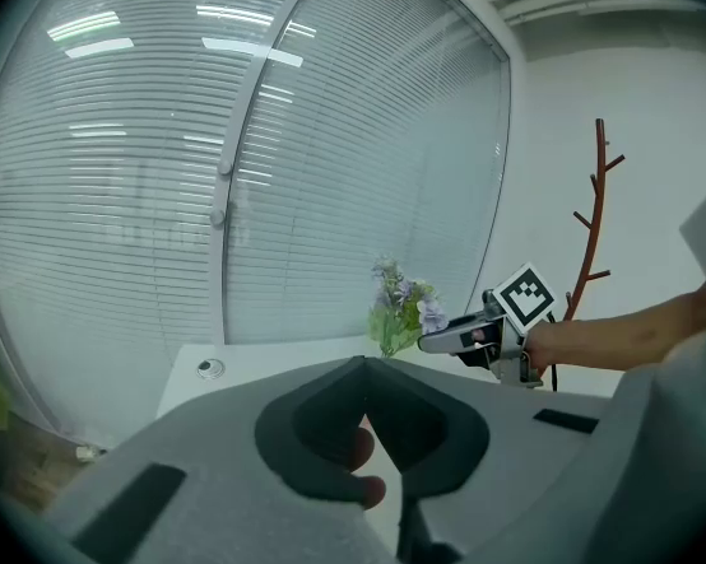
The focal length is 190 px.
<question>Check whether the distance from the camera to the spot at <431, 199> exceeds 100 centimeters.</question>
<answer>No.</answer>
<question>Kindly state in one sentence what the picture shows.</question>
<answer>The picture shows a wide-angle view over a dark gripper toward a bunch of flowers, with a person's arm and a second gripping device on the right.</answer>
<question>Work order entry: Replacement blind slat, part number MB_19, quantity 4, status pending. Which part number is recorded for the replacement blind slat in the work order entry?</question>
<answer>The recorded part number is MB_19.</answer>
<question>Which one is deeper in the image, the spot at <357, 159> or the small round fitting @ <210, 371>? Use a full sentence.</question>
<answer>Between the spot at <357, 159> and the small round fitting @ <210, 371>, the one that lies farther from the camera is the spot at <357, 159>.</answer>
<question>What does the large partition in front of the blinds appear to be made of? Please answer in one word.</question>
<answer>Glass</answer>
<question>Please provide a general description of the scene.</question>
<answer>A bunch of pale purple flowers with green leaves stands near a white surface in front of a glass partition with horizontal blinds. On the right, a person's arm extends toward the flowers with a gripping device that bears a black-and-white square marker. A reddish-brown branching stand is positioned against the pale wall behind the arm.</answer>
